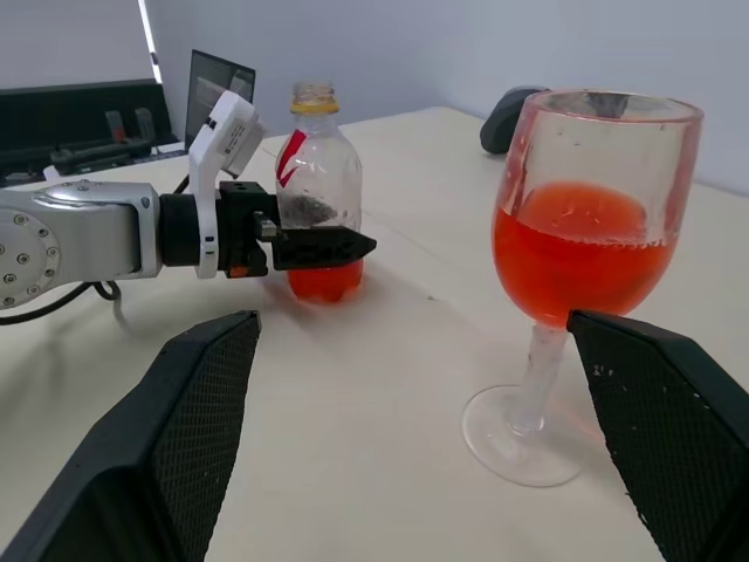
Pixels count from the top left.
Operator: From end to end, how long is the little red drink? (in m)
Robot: Somewhere around 0.056 m.
